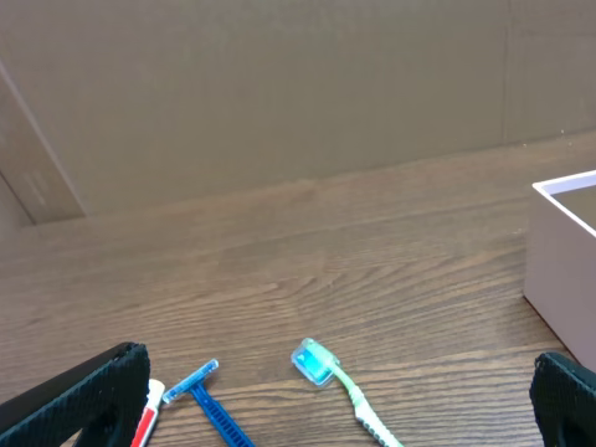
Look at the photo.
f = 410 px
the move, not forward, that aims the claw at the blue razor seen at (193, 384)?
107 mm to the left and 163 mm down.
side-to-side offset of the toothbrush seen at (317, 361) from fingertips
15 mm to the left.
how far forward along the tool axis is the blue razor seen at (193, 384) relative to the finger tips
142 mm.
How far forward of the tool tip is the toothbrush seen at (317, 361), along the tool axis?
150 mm.
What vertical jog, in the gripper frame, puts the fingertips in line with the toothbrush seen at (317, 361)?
148 mm down.
